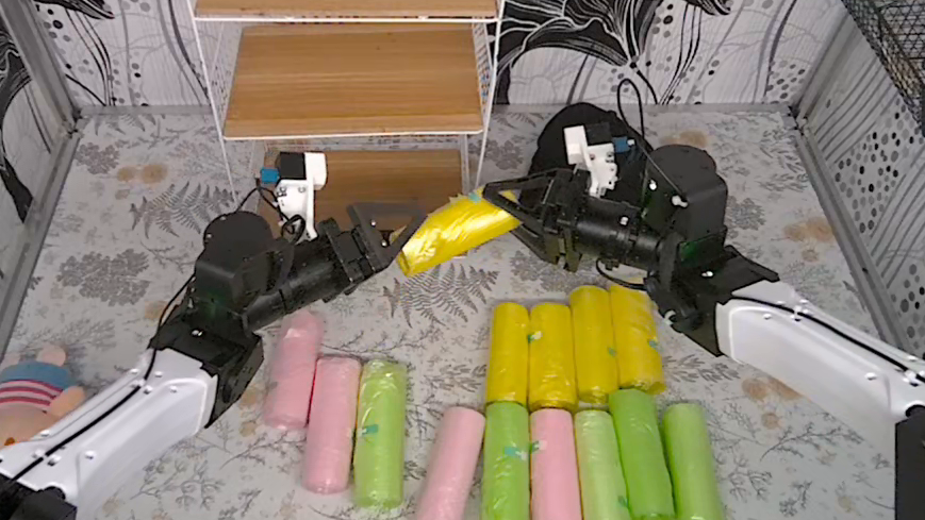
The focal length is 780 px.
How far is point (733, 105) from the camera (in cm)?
128.2
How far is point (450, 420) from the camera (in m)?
0.891
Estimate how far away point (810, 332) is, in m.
0.561
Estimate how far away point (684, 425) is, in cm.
88.2
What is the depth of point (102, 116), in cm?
125.4
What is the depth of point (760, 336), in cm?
59.3
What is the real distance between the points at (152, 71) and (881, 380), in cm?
104.2
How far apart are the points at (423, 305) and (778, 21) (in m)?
0.683
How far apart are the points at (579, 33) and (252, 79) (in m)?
0.517
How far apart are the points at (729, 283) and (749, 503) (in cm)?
35.3
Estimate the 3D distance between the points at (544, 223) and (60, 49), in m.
0.820
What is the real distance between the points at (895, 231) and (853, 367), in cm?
66.6
